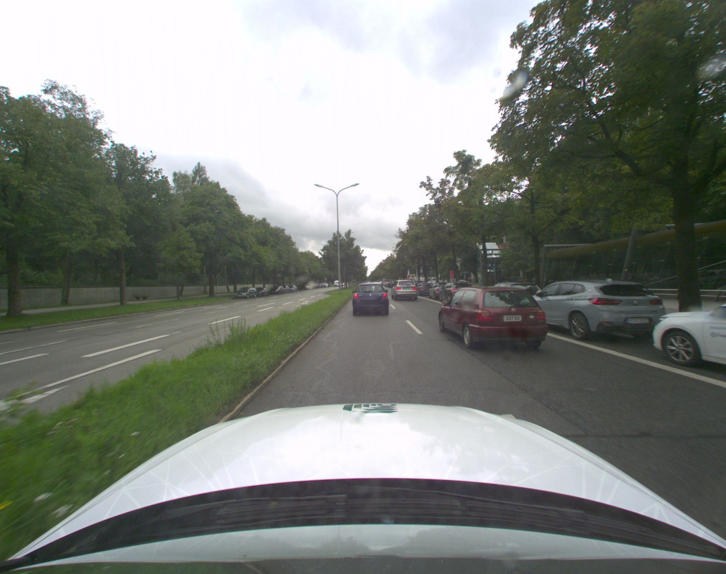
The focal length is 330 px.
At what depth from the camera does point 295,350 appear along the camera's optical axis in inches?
274

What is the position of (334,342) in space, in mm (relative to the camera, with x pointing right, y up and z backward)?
(-732, -1388, -8320)

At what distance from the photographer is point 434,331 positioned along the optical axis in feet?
32.0

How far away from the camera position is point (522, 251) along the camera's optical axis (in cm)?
4117

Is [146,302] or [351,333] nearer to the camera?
[351,333]

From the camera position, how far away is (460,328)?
7962 millimetres

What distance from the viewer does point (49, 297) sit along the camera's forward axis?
31.0 m

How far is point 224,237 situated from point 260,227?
54.7 feet

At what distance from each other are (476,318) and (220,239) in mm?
37461

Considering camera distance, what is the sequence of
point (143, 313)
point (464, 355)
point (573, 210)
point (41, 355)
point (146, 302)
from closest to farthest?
point (464, 355), point (41, 355), point (573, 210), point (143, 313), point (146, 302)

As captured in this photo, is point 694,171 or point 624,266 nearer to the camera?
point 694,171

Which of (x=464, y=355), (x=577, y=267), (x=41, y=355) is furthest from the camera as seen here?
(x=577, y=267)

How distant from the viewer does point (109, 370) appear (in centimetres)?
604

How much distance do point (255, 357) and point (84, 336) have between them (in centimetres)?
1037

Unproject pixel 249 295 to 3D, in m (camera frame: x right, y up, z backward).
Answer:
(-14.94, -1.13, -43.28)

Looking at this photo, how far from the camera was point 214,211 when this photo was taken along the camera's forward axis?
39090 mm

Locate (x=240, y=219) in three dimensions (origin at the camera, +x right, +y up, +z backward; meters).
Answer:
(-14.80, 8.04, -39.33)

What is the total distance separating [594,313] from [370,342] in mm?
5420

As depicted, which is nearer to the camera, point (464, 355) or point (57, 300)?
point (464, 355)

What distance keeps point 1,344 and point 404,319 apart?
13.3 m

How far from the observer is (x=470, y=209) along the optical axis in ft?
72.1

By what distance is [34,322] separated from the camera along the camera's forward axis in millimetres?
15689

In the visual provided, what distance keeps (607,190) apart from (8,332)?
25019mm
